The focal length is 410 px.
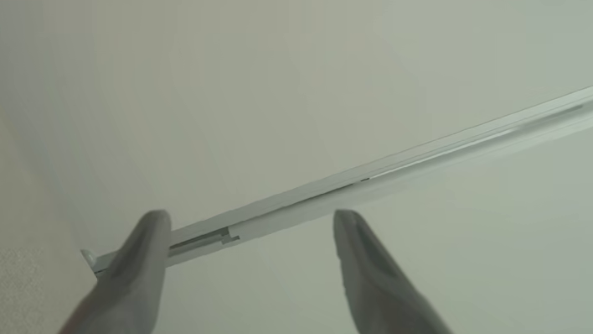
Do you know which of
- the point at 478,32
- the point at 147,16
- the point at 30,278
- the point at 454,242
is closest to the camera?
the point at 30,278

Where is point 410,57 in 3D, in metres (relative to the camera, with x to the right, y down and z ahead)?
(0.181, -0.174, 0.679)

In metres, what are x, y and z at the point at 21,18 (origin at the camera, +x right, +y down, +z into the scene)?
(-0.382, -0.206, 0.534)

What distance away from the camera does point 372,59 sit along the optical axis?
667mm

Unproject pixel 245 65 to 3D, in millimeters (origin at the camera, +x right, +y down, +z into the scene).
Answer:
(-78, -154, 630)

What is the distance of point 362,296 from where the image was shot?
0.287 ft

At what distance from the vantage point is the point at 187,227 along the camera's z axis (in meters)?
0.705

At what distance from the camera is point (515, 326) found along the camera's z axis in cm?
94.3

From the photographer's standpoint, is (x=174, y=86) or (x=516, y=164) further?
(x=516, y=164)

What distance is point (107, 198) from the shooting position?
654mm

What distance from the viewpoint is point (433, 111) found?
722 millimetres

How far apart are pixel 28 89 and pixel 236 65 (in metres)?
0.310

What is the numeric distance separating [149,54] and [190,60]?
2.37 inches

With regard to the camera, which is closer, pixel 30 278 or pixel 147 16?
pixel 30 278

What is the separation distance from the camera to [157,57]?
595mm

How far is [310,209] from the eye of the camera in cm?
74.9

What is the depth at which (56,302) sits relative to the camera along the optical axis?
0.325m

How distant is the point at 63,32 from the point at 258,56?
282 mm

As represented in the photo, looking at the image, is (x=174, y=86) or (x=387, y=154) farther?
(x=387, y=154)

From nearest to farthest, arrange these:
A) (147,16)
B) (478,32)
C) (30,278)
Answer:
(30,278) < (147,16) < (478,32)

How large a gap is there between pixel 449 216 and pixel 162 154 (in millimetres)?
538

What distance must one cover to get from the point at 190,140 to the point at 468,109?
47.2 centimetres

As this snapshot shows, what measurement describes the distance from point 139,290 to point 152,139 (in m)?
0.598
